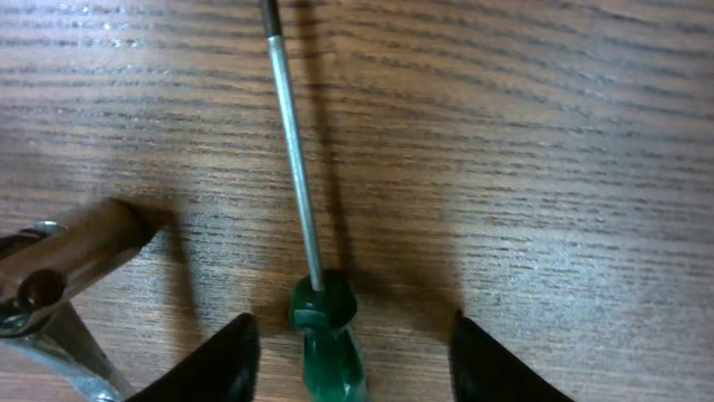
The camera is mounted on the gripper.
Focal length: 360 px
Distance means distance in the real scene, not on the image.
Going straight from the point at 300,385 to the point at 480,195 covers 7.7cm.
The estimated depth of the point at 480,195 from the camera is 8.1cm.
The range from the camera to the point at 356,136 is 7.6cm.
